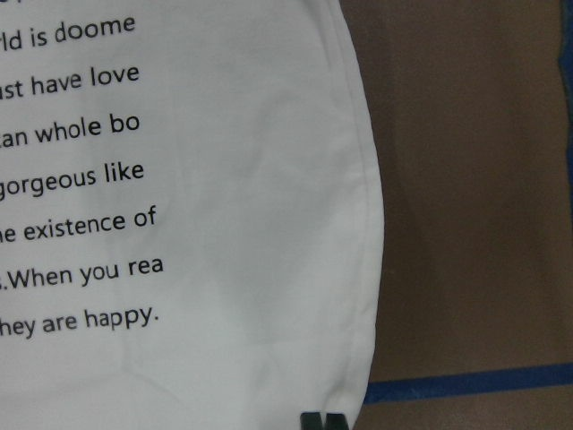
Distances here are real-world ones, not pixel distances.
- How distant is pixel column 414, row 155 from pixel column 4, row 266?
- 20.1 centimeters.
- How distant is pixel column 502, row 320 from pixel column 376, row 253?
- 6.8 centimeters.
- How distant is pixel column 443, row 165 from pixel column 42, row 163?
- 18.7 centimeters.
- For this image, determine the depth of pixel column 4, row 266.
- 19.8 centimeters.
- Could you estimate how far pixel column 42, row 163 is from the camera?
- 19.5 centimeters.
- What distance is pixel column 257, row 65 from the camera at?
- 19.0 centimeters.
